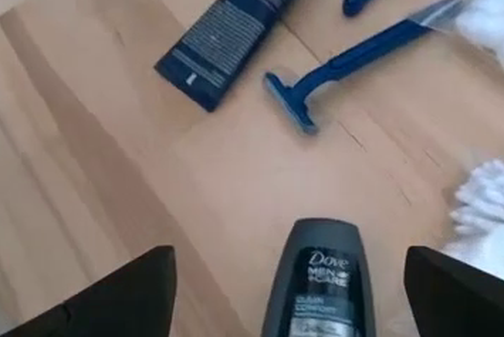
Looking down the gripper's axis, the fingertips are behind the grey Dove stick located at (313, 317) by 48 mm.
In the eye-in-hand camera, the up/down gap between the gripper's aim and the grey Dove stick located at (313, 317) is 47 mm down.
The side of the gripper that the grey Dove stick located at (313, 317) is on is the right.
